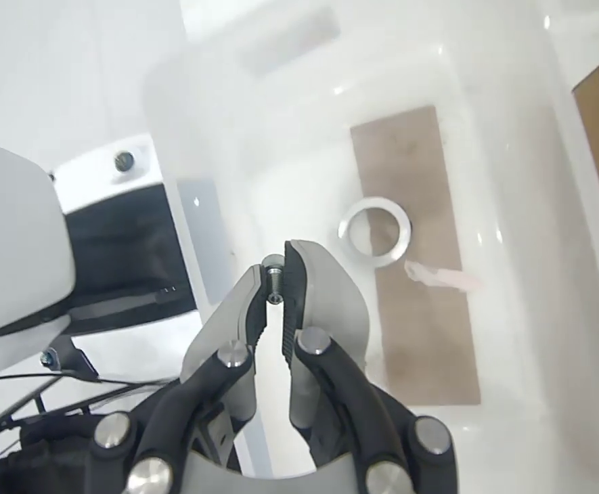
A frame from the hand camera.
From the camera's point of view, which is nearer: the point at (x=504, y=12) or the small screw near (x=273, y=283)? Answer in a sentence.

The point at (x=504, y=12) and the small screw near (x=273, y=283) differ in depth, and the closer of them is the small screw near (x=273, y=283).

Depth to the point at (x=171, y=302), please. No need to be exact. Answer in a sentence.

From the lens, the point at (x=171, y=302) is about 74 cm away.

Depth reading at the point at (x=40, y=130)? No need to be exact. Answer in a sentence.

Seen from the camera, the point at (x=40, y=130) lies at a depth of 127 cm.

The point at (x=13, y=110): more than 78 cm from the lens or not? Return a boolean.

True

